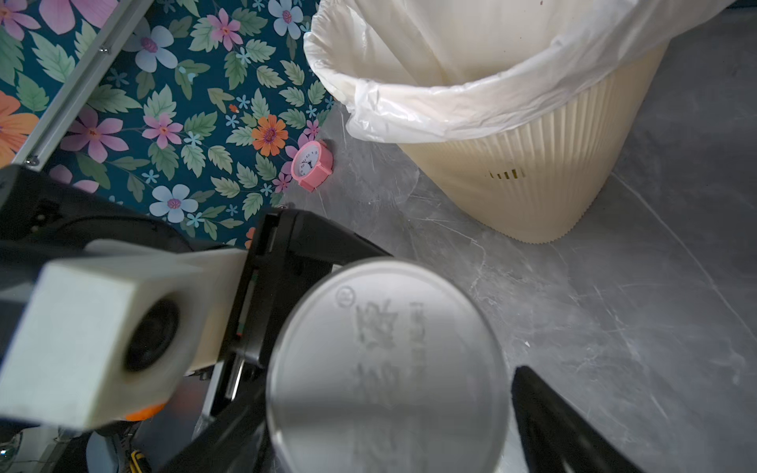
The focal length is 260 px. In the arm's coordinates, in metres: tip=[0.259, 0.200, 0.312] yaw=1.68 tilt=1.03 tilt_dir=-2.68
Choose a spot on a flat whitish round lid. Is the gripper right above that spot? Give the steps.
Flat whitish round lid: pixel (385, 369)
Going straight down, the gripper lands at: (392, 381)
Gap right in the image ≈ 0.011 m, after correcting for the viewing angle (in raw pixels, the point is left of the landing spot)
Gap up in the image ≈ 0.004 m
Image right, in the arm's axes = (cos(yaw), sin(yaw)) = (cos(1.68), sin(1.68)) = (-0.109, 0.994)
Image up, in the arm's axes = (-sin(yaw), cos(yaw)) = (-0.994, -0.109)
Move = gap right * image right + gap up * image up = 0.011 * (-0.109, 0.994) + 0.004 * (-0.994, -0.109) = (-0.005, 0.010) m
New position = tip + move = (0.259, 0.200) + (-0.005, 0.010) = (0.254, 0.210) m
Length of the move = sqrt((-0.005)^2 + 0.010^2) = 0.011 m
Lined up (within 0.02 m)? 0.011 < 0.02, so yes
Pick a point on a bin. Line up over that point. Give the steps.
Bin: pixel (532, 196)
Going straight down, the gripper lands at: (392, 381)
Gap right in the image ≈ 0.063 m
Gap up in the image ≈ 0.131 m
Image right, in the arm's axes = (cos(yaw), sin(yaw)) = (cos(1.68), sin(1.68)) = (-0.109, 0.994)
Image up, in the arm's axes = (-sin(yaw), cos(yaw)) = (-0.994, -0.109)
Move = gap right * image right + gap up * image up = 0.063 * (-0.109, 0.994) + 0.131 * (-0.994, -0.109) = (-0.137, 0.048) m
New position = tip + move = (0.259, 0.200) + (-0.137, 0.048) = (0.122, 0.248) m
Length of the move = sqrt((-0.137)^2 + 0.048^2) = 0.145 m
Lined up before moving (within 0.02 m)? 0.145 >= 0.02, so no
